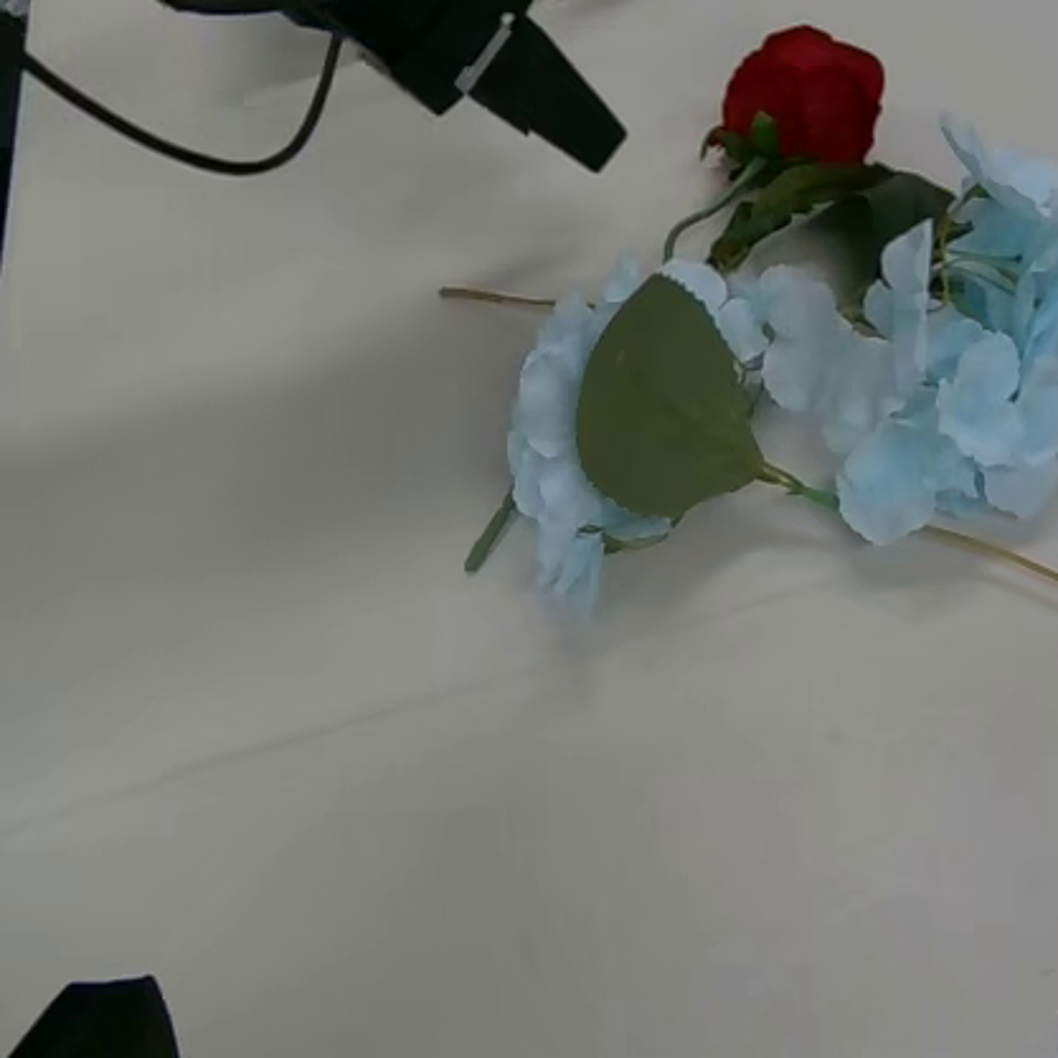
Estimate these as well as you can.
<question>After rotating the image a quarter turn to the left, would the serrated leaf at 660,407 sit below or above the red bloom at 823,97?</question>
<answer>below</answer>
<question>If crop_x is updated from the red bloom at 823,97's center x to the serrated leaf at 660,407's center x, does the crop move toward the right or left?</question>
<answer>left</answer>
